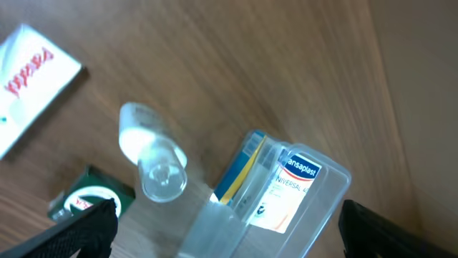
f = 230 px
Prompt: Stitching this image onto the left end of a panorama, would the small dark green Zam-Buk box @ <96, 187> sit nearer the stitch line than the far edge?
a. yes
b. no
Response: b. no

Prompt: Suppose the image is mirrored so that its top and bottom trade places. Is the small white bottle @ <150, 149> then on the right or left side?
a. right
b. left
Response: b. left

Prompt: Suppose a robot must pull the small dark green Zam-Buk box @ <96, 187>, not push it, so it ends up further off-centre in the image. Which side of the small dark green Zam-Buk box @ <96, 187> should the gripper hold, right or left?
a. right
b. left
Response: b. left

